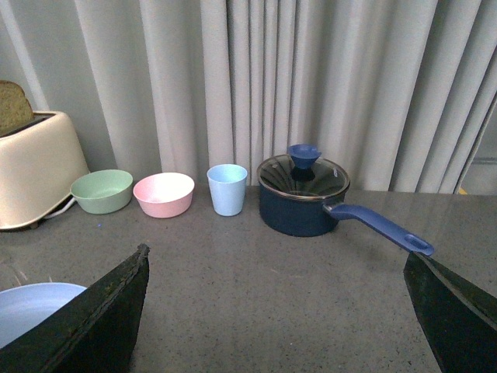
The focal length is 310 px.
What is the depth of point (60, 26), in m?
0.579
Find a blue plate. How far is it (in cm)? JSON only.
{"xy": [31, 307], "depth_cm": 38.6}
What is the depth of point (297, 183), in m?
0.554
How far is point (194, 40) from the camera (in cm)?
57.8
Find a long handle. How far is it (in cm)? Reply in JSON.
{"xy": [380, 228], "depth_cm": 43.1}
